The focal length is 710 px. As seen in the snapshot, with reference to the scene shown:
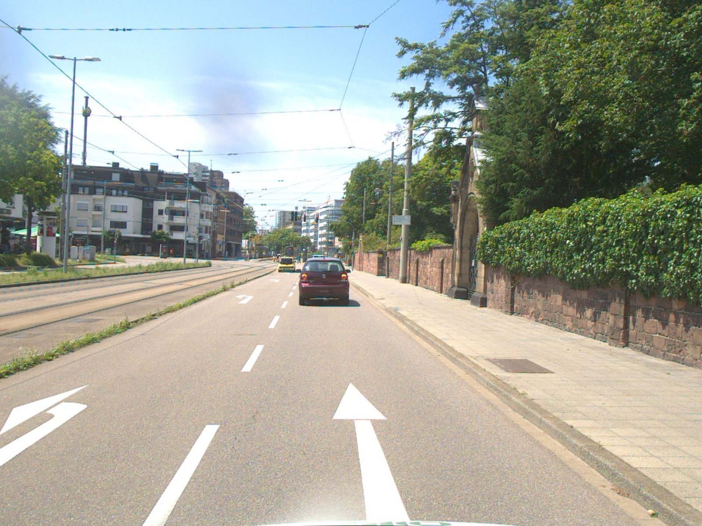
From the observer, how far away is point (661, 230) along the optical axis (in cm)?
1029

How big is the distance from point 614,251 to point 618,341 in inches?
59.4

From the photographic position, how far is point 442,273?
29143 millimetres

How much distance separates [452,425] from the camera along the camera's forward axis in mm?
6493

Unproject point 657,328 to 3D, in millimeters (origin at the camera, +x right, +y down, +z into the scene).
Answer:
(4786, 983, 11045)

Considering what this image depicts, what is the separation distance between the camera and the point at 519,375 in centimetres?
874

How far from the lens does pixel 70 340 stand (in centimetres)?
1138

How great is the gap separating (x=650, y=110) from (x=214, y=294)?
17.0 metres

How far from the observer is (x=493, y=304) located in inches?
822

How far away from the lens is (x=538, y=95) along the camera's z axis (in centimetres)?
1856

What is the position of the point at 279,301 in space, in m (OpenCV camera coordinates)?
(-2.38, 1.21, 23.63)

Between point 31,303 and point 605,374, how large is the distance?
15.3 metres

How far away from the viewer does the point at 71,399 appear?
755 centimetres

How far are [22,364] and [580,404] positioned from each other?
7095 mm

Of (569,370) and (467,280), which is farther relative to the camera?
(467,280)

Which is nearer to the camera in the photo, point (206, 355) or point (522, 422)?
point (522, 422)

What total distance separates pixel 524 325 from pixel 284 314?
623 centimetres

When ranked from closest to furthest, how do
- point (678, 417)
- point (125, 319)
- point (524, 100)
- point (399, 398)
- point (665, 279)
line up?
point (678, 417) → point (399, 398) → point (665, 279) → point (125, 319) → point (524, 100)

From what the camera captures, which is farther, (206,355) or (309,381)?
(206,355)

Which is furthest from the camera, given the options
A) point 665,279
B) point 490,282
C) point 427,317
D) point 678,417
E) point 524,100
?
point 490,282

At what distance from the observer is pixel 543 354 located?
10704mm

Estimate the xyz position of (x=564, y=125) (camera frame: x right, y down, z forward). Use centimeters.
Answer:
(530, -326, 1752)

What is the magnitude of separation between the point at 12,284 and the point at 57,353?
1652 cm
